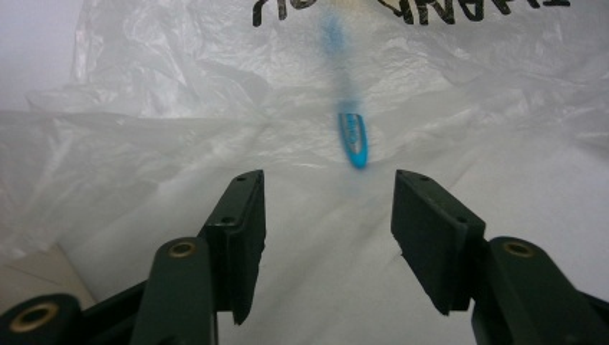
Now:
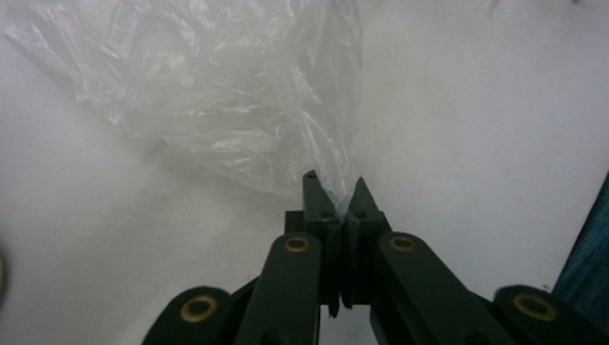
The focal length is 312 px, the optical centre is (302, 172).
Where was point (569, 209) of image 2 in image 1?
out of view
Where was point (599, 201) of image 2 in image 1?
out of view
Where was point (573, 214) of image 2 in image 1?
out of view
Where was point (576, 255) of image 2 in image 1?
out of view
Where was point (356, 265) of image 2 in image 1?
on the gripper
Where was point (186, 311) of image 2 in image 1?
on the gripper
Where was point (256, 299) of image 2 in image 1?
on the gripper
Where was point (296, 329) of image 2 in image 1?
on the gripper
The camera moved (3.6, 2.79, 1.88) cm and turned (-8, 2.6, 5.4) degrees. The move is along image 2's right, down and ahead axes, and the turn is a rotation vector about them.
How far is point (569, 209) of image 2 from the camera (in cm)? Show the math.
Match in image 1: out of view, so can't triangulate
Depth ~ 12.2 cm
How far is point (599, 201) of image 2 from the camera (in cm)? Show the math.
Match in image 1: out of view, so can't triangulate
Depth ~ 12.3 cm
